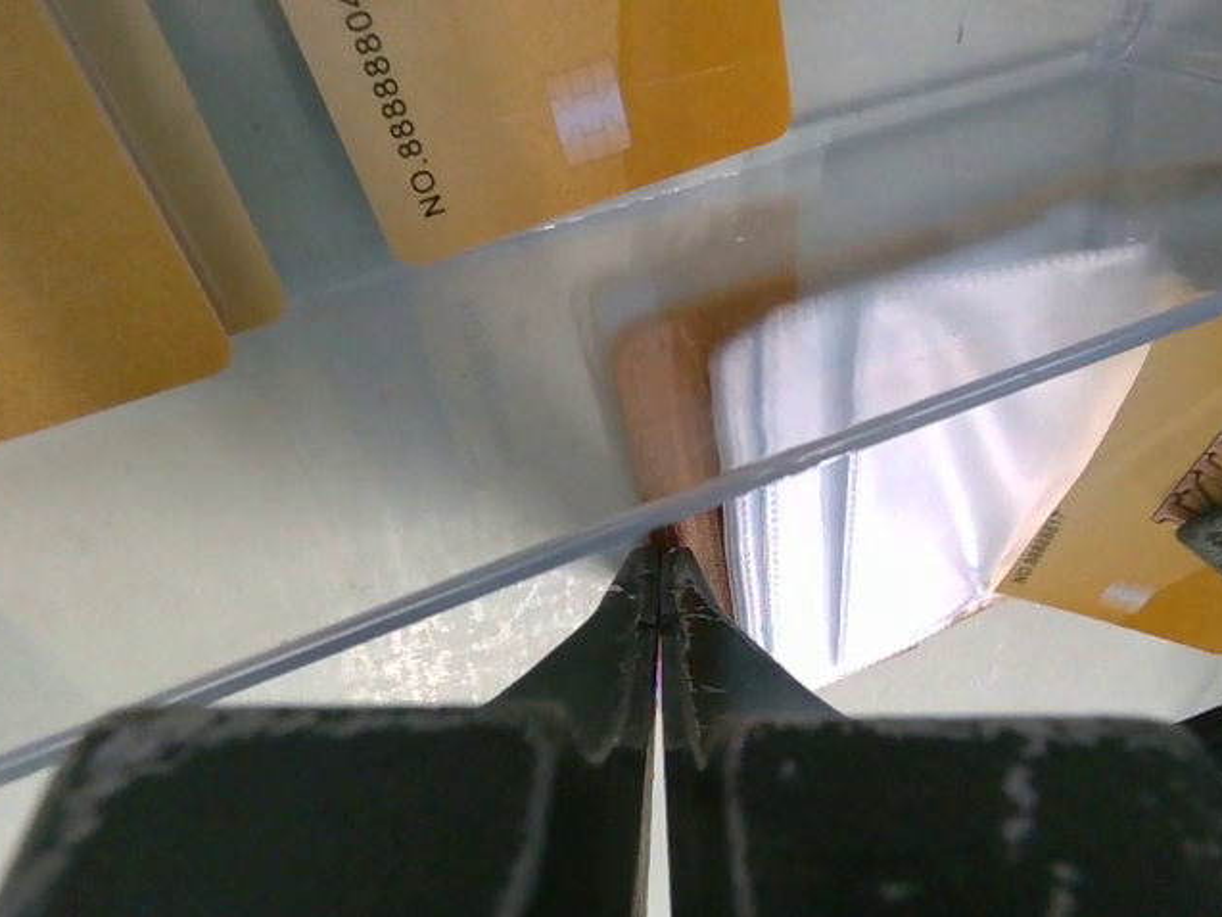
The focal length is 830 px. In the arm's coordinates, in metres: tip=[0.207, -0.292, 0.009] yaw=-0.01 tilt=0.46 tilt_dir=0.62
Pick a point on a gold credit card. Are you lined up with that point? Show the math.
Gold credit card: at (518, 106)
Spot straight below the gripper: (656, 560)
Offset right in the picture ~ -0.019 m
Offset up in the picture ~ 0.080 m
Picture right, in the arm's axes = (cos(yaw), sin(yaw)) = (cos(-0.01), sin(-0.01)) = (1.000, -0.010)
Picture up, in the arm's axes = (-sin(yaw), cos(yaw)) = (0.010, 1.000)
Move = offset right * picture right + offset up * picture up = -0.019 * (1.000, -0.010) + 0.080 * (0.010, 1.000) = (-0.018, 0.080) m
New position = tip + move = (0.207, -0.292) + (-0.018, 0.080) = (0.189, -0.212) m
Distance to move = sqrt((-0.018)**2 + 0.080**2) = 0.082 m
Lined up (within 0.02 m)? 0.082 >= 0.02, so no
